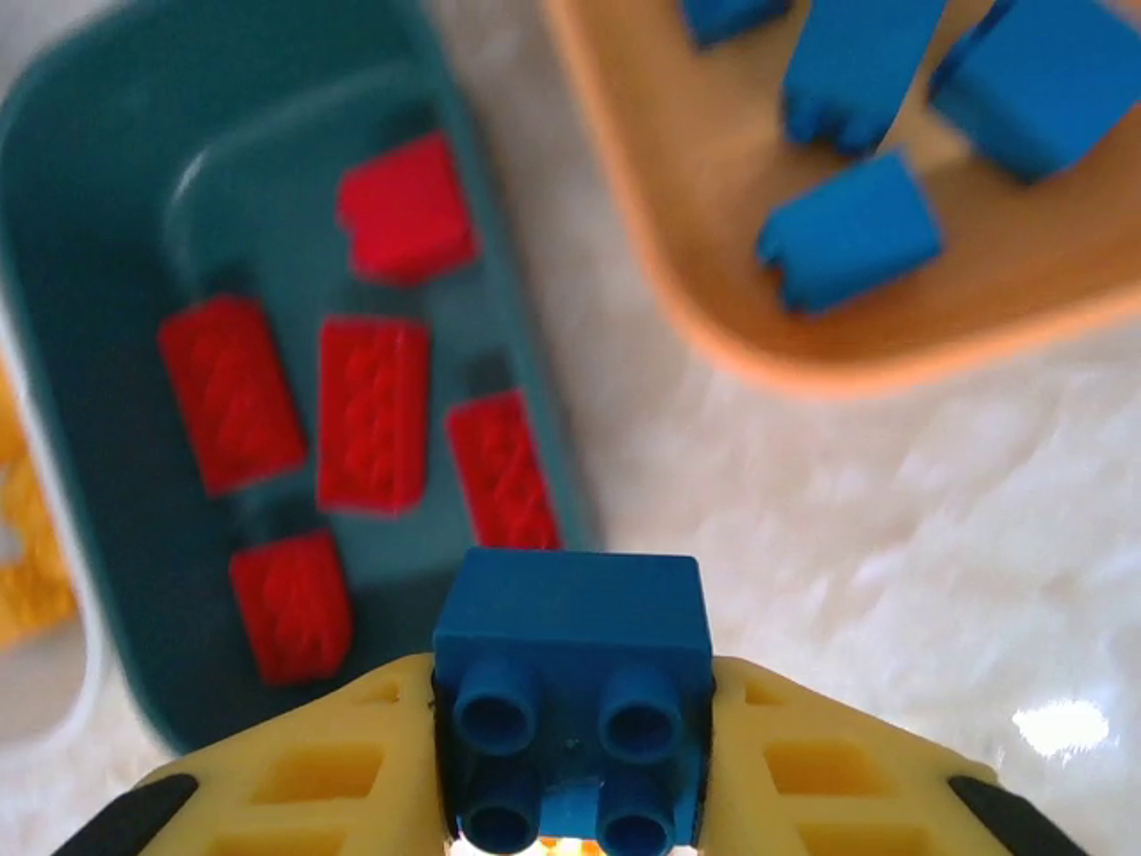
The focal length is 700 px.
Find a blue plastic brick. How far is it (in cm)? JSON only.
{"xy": [576, 655], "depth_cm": 7.8}
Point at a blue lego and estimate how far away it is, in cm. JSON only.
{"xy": [861, 230], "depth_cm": 18.8}
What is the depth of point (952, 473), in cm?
22.1
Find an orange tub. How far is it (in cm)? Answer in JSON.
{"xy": [1040, 266], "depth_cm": 20.2}
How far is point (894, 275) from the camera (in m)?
0.188
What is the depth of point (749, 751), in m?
0.068
